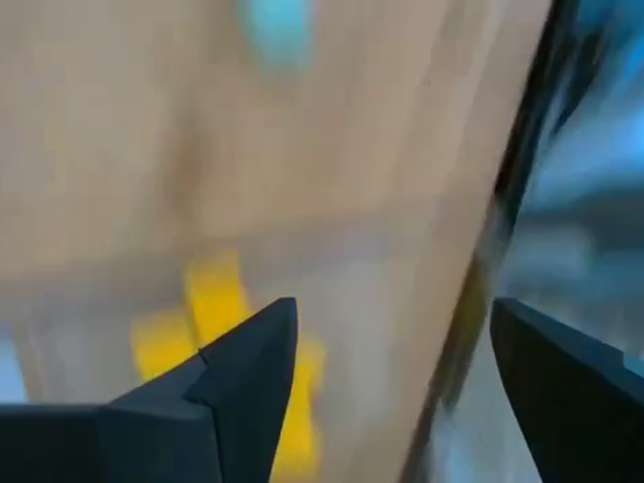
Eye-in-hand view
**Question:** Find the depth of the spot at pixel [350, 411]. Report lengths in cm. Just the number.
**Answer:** 30.1

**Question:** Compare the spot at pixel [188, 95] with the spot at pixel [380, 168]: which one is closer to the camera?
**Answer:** spot at pixel [188, 95]

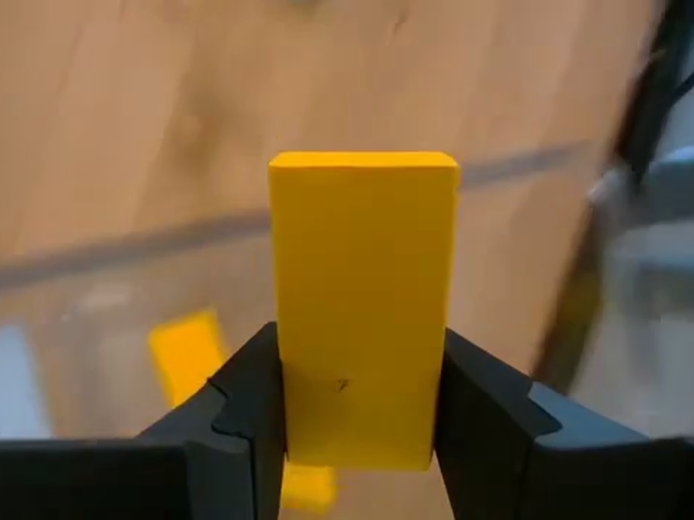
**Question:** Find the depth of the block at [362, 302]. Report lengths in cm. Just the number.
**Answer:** 8.2

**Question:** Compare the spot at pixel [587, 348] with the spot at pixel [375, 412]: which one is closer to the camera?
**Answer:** spot at pixel [375, 412]

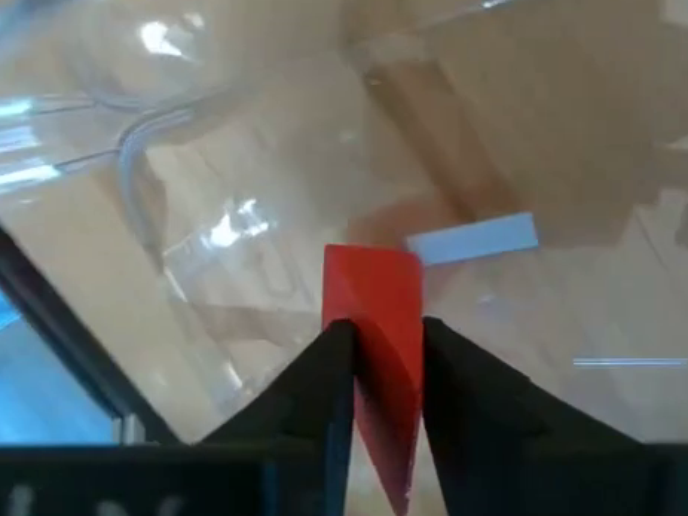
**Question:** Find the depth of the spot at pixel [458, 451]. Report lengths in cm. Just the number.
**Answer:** 7.6

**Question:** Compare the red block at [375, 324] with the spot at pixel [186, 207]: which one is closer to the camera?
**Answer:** red block at [375, 324]

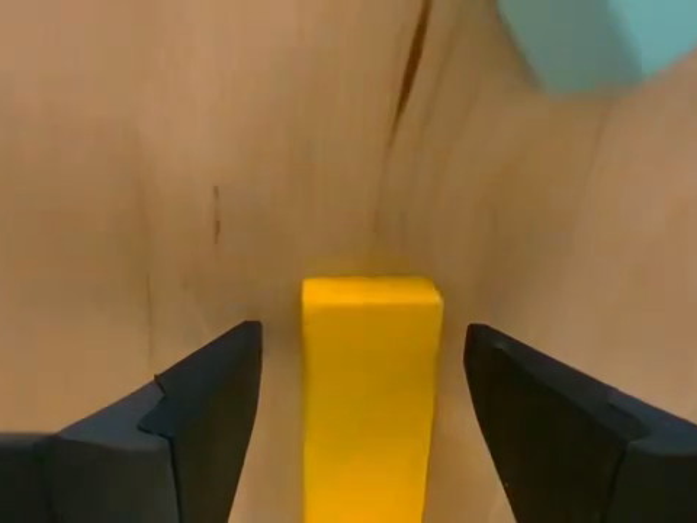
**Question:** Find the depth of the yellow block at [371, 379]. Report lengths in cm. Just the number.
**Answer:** 10.0

